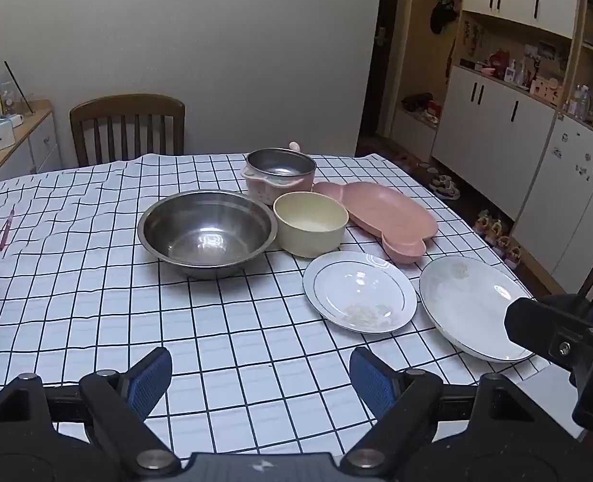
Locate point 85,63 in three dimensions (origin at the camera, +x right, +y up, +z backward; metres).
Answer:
(-0.731, 0.656, -1.008)

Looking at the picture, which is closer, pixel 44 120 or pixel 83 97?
pixel 44 120

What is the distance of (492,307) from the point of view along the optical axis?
482 mm

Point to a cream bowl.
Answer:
(309, 228)

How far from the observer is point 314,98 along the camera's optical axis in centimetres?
141.1

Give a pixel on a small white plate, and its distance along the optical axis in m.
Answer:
[359, 291], 0.468 m

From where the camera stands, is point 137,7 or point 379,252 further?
point 137,7

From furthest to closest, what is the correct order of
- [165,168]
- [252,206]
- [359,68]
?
[359,68], [165,168], [252,206]

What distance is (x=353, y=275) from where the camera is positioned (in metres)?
0.493

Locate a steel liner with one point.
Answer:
(280, 173)

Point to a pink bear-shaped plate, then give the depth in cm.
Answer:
(385, 216), 64.9 cm

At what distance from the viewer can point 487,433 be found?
0.063 metres

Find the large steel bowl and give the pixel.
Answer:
(208, 233)

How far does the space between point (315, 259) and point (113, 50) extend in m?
1.107

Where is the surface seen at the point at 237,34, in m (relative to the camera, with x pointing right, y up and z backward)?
(-0.196, 0.766, -1.155)

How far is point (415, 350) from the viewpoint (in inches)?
15.78

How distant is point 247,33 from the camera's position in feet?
3.817

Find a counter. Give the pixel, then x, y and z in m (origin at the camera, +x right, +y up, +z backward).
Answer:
(83, 312), at (-0.257, -0.084, -0.373)

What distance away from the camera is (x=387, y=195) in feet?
2.234

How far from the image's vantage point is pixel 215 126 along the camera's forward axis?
4.418ft

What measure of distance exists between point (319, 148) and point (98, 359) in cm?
138.4

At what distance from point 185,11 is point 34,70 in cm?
58.9

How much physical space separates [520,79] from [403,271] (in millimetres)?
2468
